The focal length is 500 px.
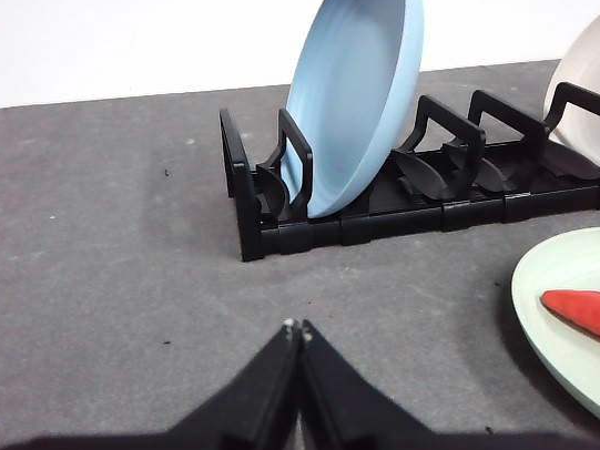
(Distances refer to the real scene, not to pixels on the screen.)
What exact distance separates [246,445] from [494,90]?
0.737 meters

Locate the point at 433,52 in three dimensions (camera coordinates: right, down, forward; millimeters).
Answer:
(209, -270, 800)

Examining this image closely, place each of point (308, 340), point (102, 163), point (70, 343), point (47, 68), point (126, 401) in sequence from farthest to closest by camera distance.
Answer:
1. point (47, 68)
2. point (102, 163)
3. point (70, 343)
4. point (126, 401)
5. point (308, 340)

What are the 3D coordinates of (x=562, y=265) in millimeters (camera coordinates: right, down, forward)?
(173, 27, 333)

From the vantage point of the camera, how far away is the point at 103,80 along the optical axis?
2.294 feet

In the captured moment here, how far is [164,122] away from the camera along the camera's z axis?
619 millimetres

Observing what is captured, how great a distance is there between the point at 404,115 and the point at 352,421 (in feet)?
0.843

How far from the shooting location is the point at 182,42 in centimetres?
69.9

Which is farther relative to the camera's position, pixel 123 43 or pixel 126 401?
pixel 123 43

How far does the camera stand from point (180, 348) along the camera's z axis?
0.958 ft

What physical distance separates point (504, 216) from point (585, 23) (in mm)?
618

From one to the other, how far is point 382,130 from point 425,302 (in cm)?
11.3

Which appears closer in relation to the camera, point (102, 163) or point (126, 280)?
point (126, 280)

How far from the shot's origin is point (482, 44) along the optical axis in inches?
32.00

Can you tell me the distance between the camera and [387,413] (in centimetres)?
8.4

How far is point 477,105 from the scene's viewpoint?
0.471 meters

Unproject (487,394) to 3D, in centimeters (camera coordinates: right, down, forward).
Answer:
(9.8, 8.8, 26.2)

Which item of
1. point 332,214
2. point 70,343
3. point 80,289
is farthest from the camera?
point 332,214

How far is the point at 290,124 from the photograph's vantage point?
0.379 m

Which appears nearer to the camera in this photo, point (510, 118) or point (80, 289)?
point (80, 289)

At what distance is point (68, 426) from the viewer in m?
0.249

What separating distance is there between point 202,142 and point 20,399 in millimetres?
354

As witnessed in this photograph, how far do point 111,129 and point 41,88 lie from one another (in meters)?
0.163
